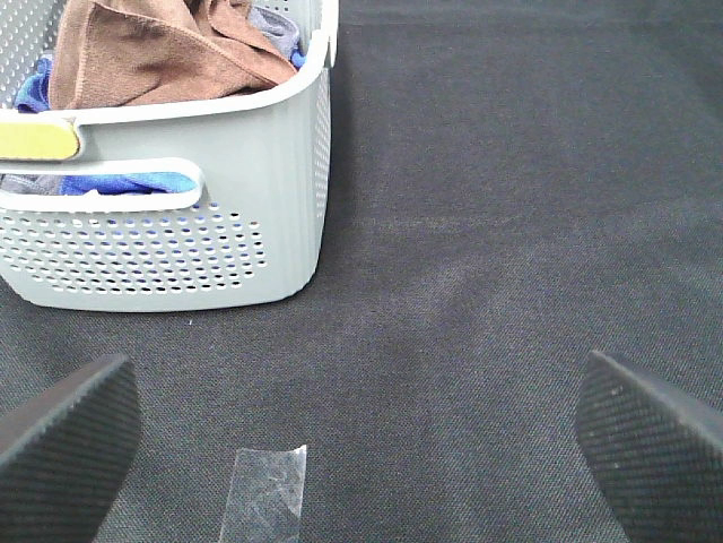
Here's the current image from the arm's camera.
How much more distant from the viewpoint is pixel (593, 321) than the grey perforated basket @ (205, 250)?
=> 58mm
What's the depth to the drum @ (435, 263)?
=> This photo doesn't show any drum.
How far from the reddish-brown towel @ (159, 51) is pixel (667, 379)?
=> 451mm
